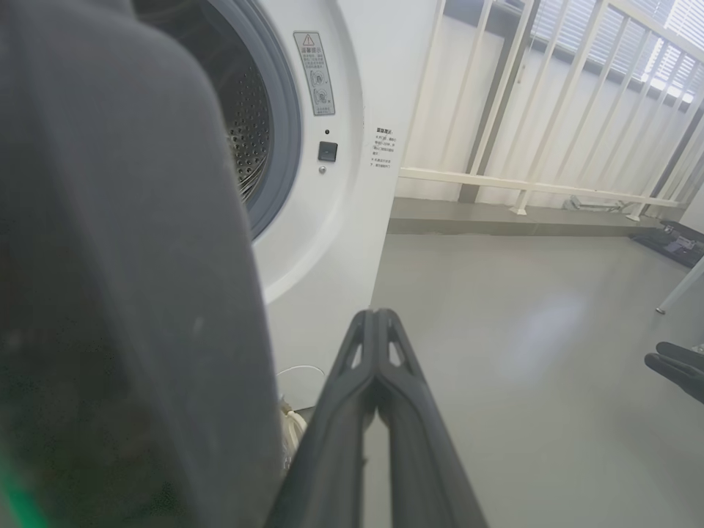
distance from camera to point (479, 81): 1.3 metres.
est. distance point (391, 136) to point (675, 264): 2.0 metres.
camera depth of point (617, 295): 1.2 metres.
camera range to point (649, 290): 1.3 metres.
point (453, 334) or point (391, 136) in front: Point (391, 136).
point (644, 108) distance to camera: 1.5 metres.
